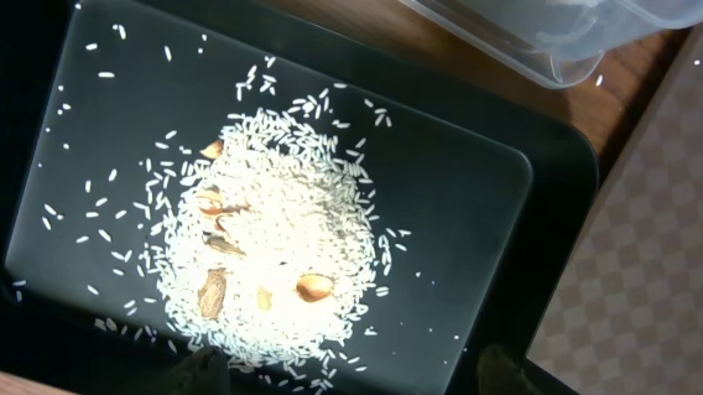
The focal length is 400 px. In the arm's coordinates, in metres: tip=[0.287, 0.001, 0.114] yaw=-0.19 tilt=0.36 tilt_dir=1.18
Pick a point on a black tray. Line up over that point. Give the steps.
Black tray: pixel (3, 84)
Spot straight below the gripper: (332, 265)
Offset right in the image ≈ -0.148 m
Offset up in the image ≈ 0.085 m
Image right, in the arm's axes = (cos(yaw), sin(yaw)) = (cos(-0.19), sin(-0.19)) = (0.982, -0.189)
Image up, in the arm's axes = (-sin(yaw), cos(yaw)) = (0.189, 0.982)
Move = offset right * image right + offset up * image up = -0.148 * (0.982, -0.189) + 0.085 * (0.189, 0.982) = (-0.129, 0.111) m
Goal = tip + move = (0.287, 0.001) + (-0.129, 0.111) = (0.158, 0.112) m
Distance to move = sqrt((-0.129)^2 + 0.111^2) = 0.170 m
Lined up before the move (within 0.02 m)? 0.170 >= 0.02, so no
